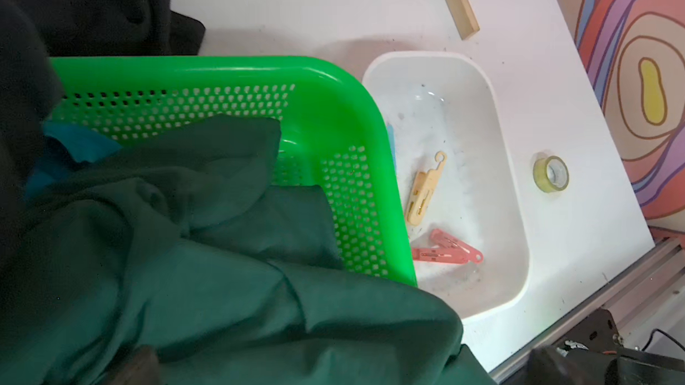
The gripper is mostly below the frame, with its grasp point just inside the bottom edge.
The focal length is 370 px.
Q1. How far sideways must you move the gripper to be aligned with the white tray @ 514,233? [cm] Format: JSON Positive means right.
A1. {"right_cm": 18}

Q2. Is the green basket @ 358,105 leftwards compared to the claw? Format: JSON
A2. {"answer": false}

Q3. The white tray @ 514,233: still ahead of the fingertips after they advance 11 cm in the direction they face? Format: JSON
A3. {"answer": true}

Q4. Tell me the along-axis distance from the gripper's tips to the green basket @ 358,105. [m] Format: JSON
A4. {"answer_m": 0.23}

